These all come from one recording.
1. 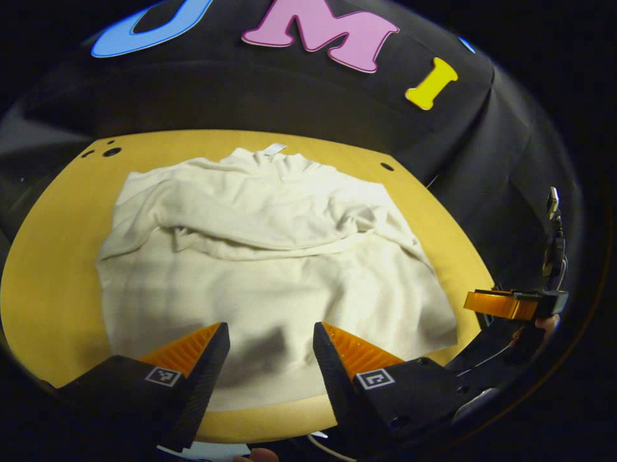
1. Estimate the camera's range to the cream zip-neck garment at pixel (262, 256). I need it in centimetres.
It's roughly 23.5 cm from the lens.
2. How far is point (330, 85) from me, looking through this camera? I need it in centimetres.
Roughly 42.8 cm from the viewpoint.
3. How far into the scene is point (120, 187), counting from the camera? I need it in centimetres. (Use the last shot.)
Looks like 24.8 cm.
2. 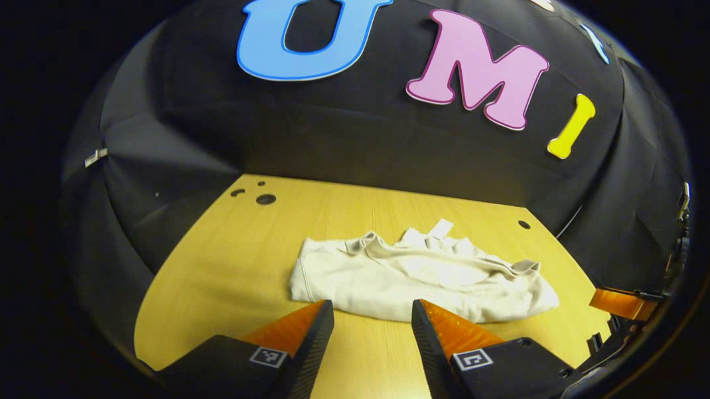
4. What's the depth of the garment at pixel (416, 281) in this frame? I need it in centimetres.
About 31.7 cm.
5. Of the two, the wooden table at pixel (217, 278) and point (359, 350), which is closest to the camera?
Looks like point (359, 350).
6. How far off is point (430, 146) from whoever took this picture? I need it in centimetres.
I'd say 47.7 cm.
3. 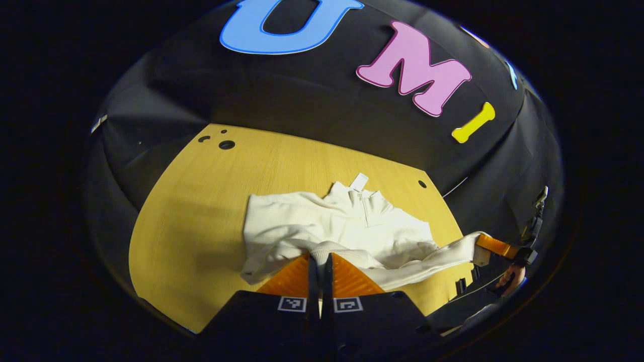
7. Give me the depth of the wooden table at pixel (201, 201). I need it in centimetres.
30.3 cm from the camera.
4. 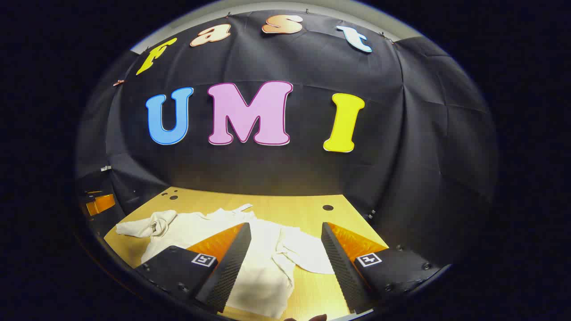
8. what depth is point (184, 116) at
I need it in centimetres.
It's 50.8 cm away.
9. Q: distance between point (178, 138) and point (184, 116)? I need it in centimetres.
They're about 13.0 cm apart.
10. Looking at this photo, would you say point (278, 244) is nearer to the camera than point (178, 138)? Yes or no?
yes
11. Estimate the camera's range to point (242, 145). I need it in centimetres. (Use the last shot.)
About 62.3 cm.
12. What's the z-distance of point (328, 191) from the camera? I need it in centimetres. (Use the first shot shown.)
Maybe 35.8 cm.
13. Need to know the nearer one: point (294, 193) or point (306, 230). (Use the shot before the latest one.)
Point (306, 230) is in front.
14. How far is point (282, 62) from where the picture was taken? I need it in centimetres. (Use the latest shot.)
Estimated at 45.7 cm.
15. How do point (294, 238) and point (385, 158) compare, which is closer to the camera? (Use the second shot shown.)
Point (294, 238) is closer.
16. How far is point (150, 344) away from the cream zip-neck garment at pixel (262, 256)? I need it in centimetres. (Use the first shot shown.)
roughly 17.0 cm
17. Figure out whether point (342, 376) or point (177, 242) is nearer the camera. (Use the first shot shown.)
Point (342, 376) is closer to the camera.
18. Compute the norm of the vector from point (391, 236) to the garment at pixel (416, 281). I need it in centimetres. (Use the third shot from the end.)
Somewhere around 15.2 cm.
